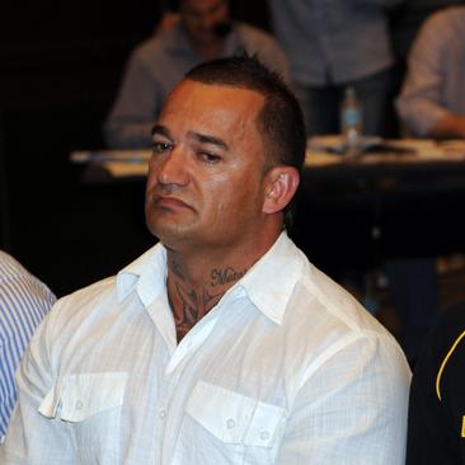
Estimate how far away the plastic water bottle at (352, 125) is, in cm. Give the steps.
Endpoints: (348, 86), (355, 156)
Physical span: about 28.1 cm
Apparent span = sqrt((355 - 348)^2 + (156 - 86)^2) = 70 px
Focal length: about 2310 px
Depth = focal length * physical span / apparent span = 2310 * 28.1 / 70 = 927.3 cm
